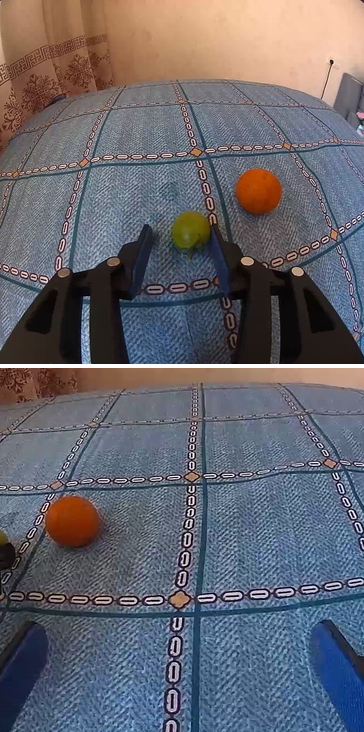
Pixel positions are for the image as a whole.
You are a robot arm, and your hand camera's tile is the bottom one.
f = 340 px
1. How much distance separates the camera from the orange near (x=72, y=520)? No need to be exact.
Approx. 0.23 metres.
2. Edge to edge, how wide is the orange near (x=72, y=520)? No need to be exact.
Approx. 0.04 metres.
